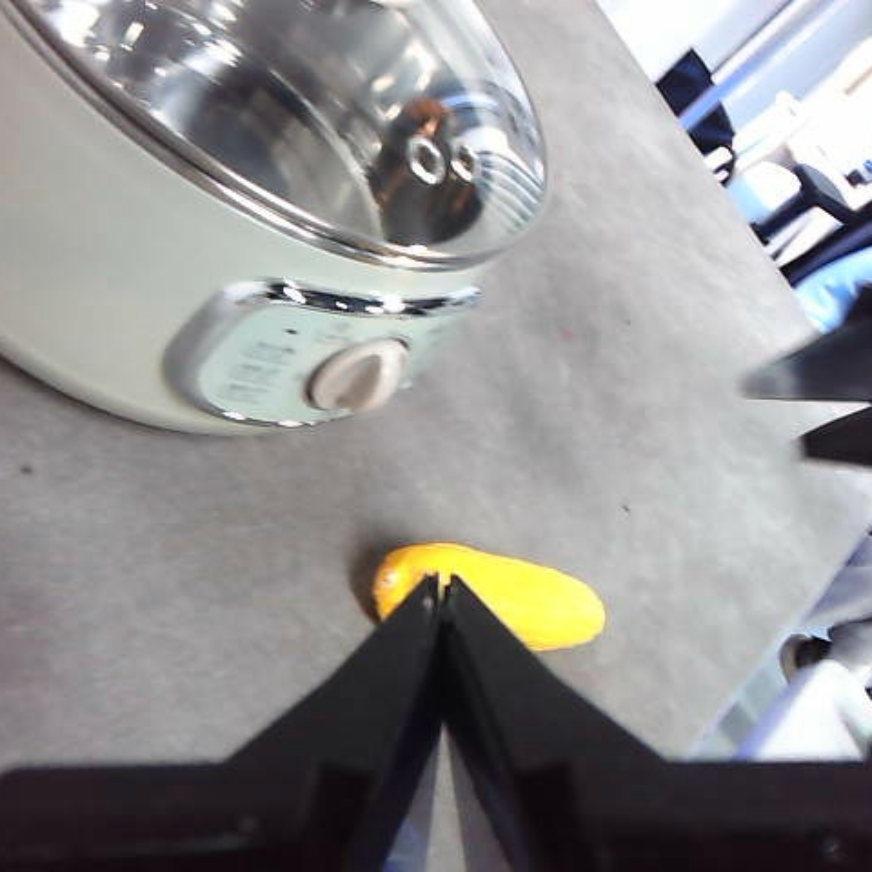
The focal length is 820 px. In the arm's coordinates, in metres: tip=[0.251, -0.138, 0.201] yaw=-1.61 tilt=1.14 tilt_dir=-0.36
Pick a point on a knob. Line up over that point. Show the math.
Knob: pixel (356, 380)
Spot straight below the gripper: (88, 851)
Error right in the image ≈ 0.032 m
Error up in the image ≈ 0.145 m
Image right, in the arm's axes = (cos(yaw), sin(yaw)) = (cos(-1.61), sin(-1.61)) = (-0.039, -0.999)
Image up, in the arm's axes = (-sin(yaw), cos(yaw)) = (0.999, -0.039)
Move = error right * image right + error up * image up = 0.032 * (-0.039, -0.999) + 0.145 * (0.999, -0.039) = (0.144, -0.038) m
New position = tip + move = (0.251, -0.138) + (0.144, -0.038) = (0.395, -0.176) m
Distance to move = sqrt(0.144^2 + (-0.038)^2) = 0.149 m
Lined up before the move (within 0.02 m)? 0.149 >= 0.02, so no
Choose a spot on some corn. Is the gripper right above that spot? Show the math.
Corn: pixel (542, 604)
Spot straight below the gripper: (88, 851)
Error right in the image ≈ 0.166 m
Error up in the image ≈ 0.118 m
Image right, in the arm's axes = (cos(yaw), sin(yaw)) = (cos(-1.61), sin(-1.61)) = (-0.039, -0.999)
Image up, in the arm's axes = (-sin(yaw), cos(yaw)) = (0.999, -0.039)
Move = error right * image right + error up * image up = 0.166 * (-0.039, -0.999) + 0.118 * (0.999, -0.039) = (0.111, -0.170) m
New position = tip + move = (0.251, -0.138) + (0.111, -0.170) = (0.362, -0.308) m
Distance to move = sqrt(0.111^2 + (-0.170)^2) = 0.203 m
Lined up (within 0.02 m)? 0.203 >= 0.02, so no
